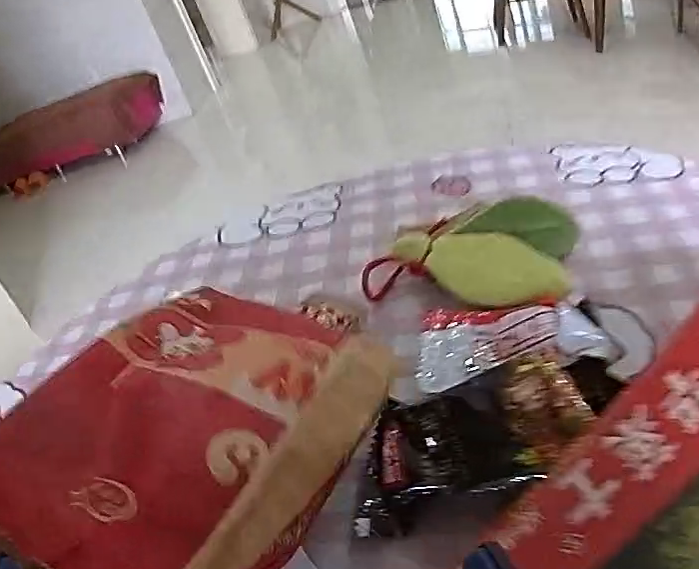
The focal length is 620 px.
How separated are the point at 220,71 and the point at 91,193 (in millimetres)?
1434

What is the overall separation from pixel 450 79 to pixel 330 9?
1889 millimetres

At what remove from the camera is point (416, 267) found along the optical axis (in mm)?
245

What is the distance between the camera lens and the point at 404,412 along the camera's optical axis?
0.608ft

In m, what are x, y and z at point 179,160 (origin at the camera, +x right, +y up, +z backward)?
(-0.714, 0.550, -2.576)

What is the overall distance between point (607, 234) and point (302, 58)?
11.066ft

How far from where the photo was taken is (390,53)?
9.889ft

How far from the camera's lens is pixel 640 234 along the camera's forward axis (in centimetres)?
23.5

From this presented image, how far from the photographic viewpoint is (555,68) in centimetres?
237.4

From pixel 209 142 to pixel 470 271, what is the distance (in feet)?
8.407

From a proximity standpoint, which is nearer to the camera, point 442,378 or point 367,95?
point 442,378

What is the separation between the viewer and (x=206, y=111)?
120.23 inches

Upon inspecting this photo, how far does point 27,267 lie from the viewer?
2182 mm

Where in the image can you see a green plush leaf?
(489,249)

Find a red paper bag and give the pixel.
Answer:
(180, 459)

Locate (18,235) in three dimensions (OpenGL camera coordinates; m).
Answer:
(-1.471, 0.266, -2.511)

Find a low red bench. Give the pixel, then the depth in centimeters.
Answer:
[70, 129], 271.7 centimeters

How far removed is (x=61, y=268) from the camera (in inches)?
81.67

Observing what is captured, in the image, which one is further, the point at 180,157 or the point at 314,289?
the point at 180,157

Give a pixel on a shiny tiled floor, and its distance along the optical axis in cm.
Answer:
(340, 99), 261.6 cm
